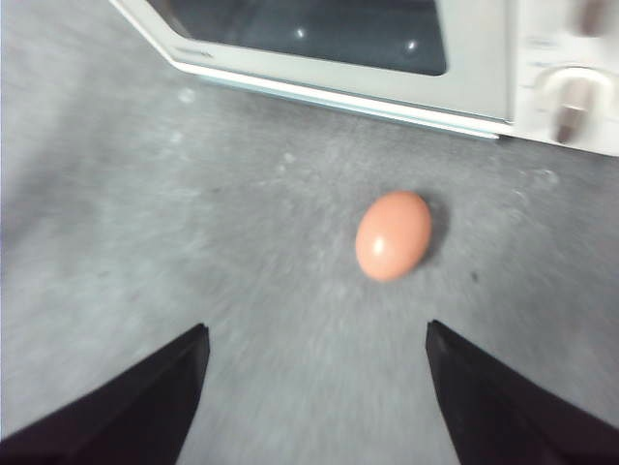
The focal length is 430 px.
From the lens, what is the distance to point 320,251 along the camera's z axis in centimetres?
31.6

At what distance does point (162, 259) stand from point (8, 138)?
29.9cm

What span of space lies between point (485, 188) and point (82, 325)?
1.102ft

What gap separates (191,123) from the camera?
409 millimetres

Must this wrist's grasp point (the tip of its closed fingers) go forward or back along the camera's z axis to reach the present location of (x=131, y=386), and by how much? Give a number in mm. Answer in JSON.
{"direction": "back", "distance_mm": 37}

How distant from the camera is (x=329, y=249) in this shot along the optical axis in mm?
314

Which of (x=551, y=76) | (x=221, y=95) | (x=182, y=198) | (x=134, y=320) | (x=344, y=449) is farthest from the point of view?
(x=221, y=95)

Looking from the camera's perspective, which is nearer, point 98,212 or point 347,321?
point 347,321

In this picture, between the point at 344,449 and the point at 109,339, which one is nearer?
the point at 344,449

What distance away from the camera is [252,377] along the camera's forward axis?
300mm

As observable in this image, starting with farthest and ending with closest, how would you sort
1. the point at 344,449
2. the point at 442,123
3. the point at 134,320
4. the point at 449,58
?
the point at 134,320 > the point at 442,123 > the point at 344,449 > the point at 449,58

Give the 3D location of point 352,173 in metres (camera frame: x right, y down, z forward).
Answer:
(0.027, -0.043, 0.329)

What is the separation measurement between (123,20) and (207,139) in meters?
0.233

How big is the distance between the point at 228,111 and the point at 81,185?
168 mm

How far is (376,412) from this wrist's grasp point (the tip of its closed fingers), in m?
0.166

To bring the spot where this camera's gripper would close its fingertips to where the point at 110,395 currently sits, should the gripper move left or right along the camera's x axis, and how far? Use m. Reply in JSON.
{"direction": "left", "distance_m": 0.040}

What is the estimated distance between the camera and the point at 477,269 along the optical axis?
0.897ft

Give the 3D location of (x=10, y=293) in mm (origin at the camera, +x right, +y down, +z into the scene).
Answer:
(-291, 59, 414)

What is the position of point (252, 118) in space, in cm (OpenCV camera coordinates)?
(-5.7, -9.9, 38.4)

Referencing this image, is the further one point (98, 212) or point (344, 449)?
point (98, 212)

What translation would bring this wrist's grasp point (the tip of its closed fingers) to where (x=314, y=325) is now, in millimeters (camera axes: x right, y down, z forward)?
(-3, 35, 175)

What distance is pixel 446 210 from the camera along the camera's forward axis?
0.294m

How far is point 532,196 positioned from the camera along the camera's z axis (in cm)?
27.7

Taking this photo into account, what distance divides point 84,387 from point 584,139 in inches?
15.20

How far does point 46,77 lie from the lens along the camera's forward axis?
0.522 meters

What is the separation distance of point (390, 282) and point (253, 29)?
0.855 feet

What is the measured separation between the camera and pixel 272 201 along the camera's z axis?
34.6cm
